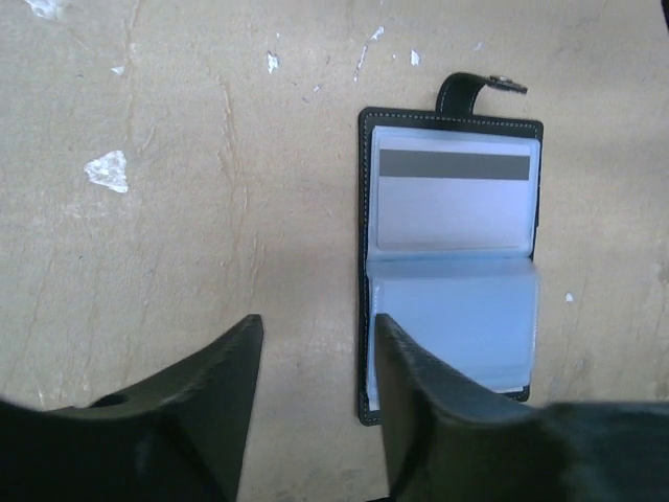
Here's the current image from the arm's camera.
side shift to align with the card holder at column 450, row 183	right by 64 millimetres
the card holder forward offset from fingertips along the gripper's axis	82 millimetres
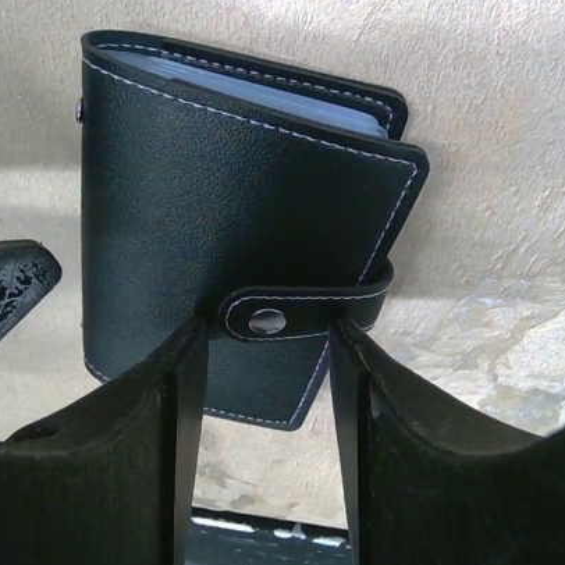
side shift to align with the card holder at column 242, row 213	left by 6 millimetres
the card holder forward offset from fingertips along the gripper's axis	8 millimetres
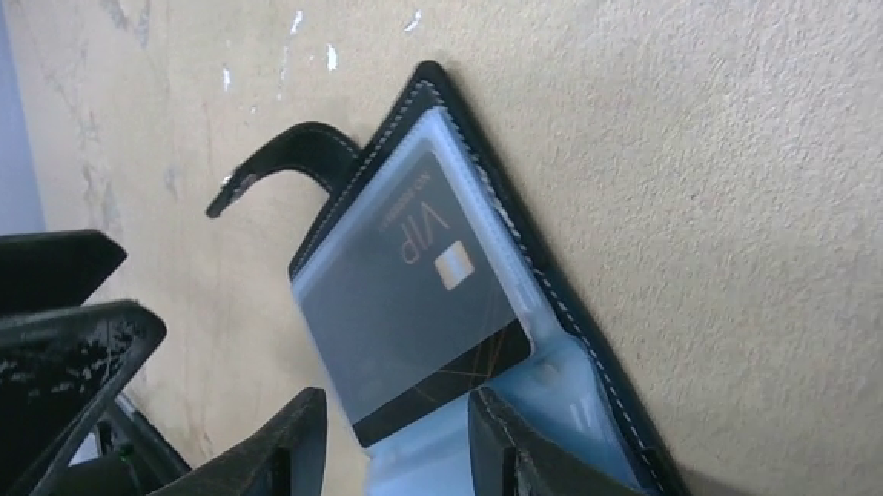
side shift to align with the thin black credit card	right by 4 millimetres
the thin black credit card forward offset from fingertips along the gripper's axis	21 millimetres
